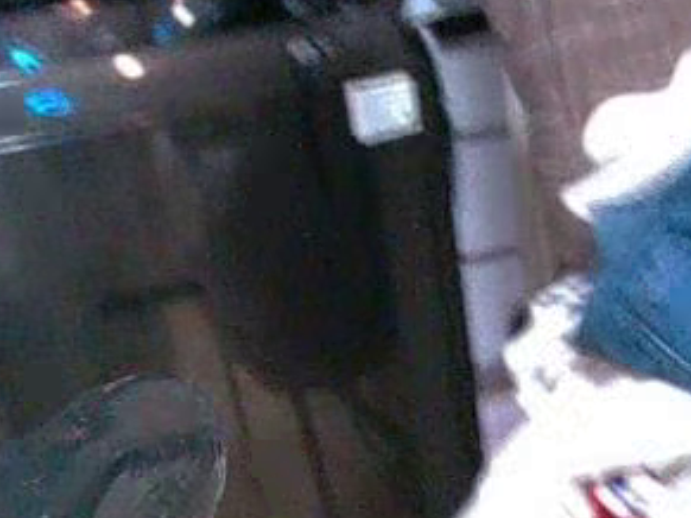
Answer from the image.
Could you work out the distance between the surface at (x=397, y=93) and the surface at (x=628, y=400)? Answer: 18.0 in
Estimate depth: the surface at (x=397, y=93). Answer: 30.8 in
Tell me the distance from the camera to the surface at (x=628, y=400). Answer: 14.6 in
Which has the lower depth value, the surface at (x=580, y=127) or the surface at (x=378, y=100)? Answer: the surface at (x=580, y=127)
Using depth, how far is the surface at (x=457, y=345) from the surface at (x=105, y=509)? Answer: 31.7 in
Camera distance of the surface at (x=457, y=345)? Answer: 34.2 in
Estimate the true distance between the surface at (x=409, y=17) and the surface at (x=378, y=100). Answer: 3.1 in
